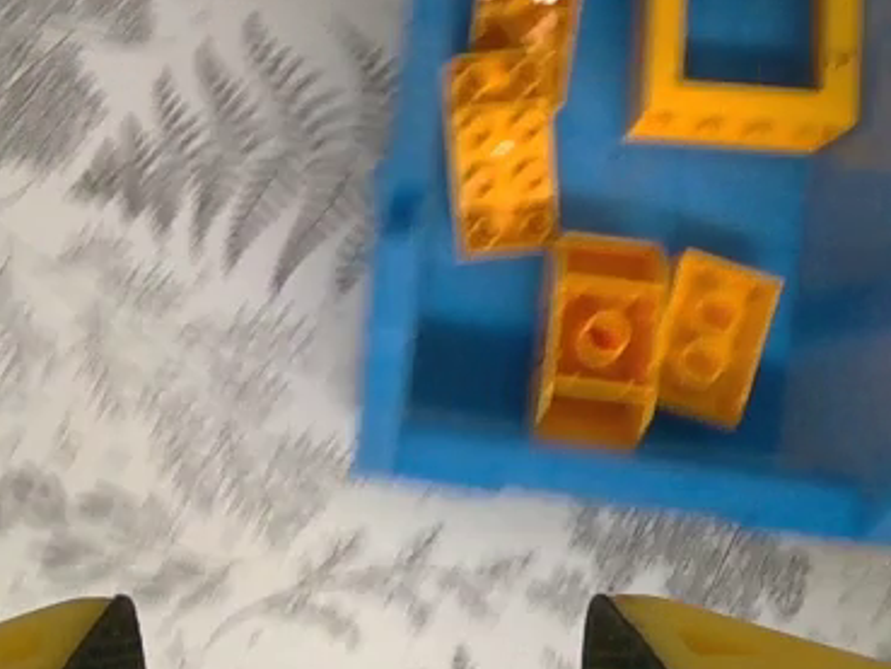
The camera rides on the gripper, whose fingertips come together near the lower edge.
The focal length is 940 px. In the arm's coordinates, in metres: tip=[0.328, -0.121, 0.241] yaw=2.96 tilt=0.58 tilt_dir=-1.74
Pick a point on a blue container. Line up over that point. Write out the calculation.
Blue container: pixel (650, 460)
Where the gripper would land: (365, 484)
Offset right in the picture ≈ 0.080 m
Offset up in the picture ≈ 0.010 m
Picture right, in the arm's axes = (cos(yaw), sin(yaw)) = (cos(2.96), sin(2.96)) = (-0.984, 0.181)
Picture up, in the arm's axes = (-sin(yaw), cos(yaw)) = (-0.181, -0.984)
Move = offset right * picture right + offset up * picture up = 0.080 * (-0.984, 0.181) + 0.010 * (-0.181, -0.984) = (-0.081, 0.005) m
Goal = tip + move = (0.328, -0.121) + (-0.081, 0.005) = (0.247, -0.116) m
Distance to move = sqrt((-0.081)^2 + 0.005^2) = 0.081 m
Lined up before moving (within 0.02 m)? 0.081 >= 0.02, so no
